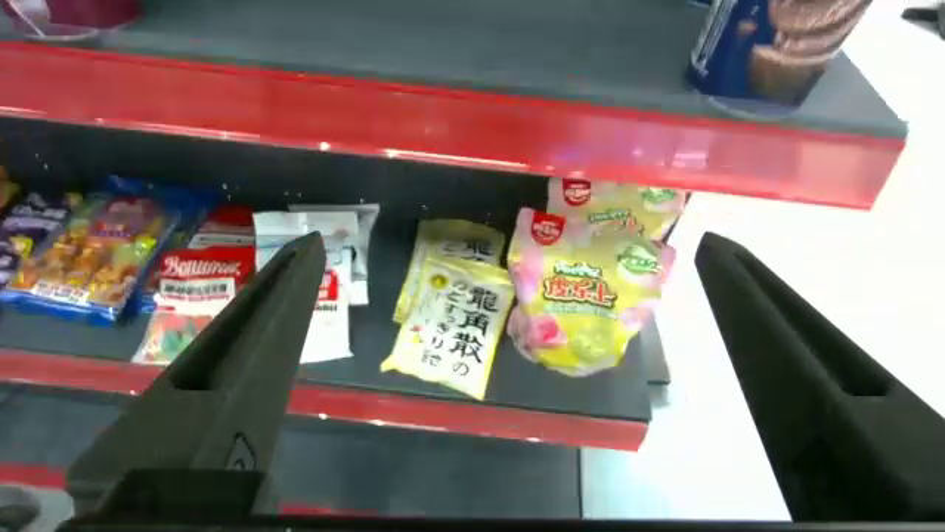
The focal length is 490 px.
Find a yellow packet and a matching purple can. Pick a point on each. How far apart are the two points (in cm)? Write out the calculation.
Yellow packet: pixel (451, 331), depth: about 62.0 cm
Matching purple can: pixel (770, 42), depth: about 22.2 cm
Difference in the image plane: about 24.7 cm
Depth difference = 62.0 - 22.2 = 39.8 cm
Total distance = sqrt(difference in the image plane^2 + depth difference^2) = sqrt(24.7^2 + 39.8^2) = 46.8 cm
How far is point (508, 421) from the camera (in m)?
0.601
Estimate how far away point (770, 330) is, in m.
0.093
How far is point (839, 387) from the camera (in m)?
0.080
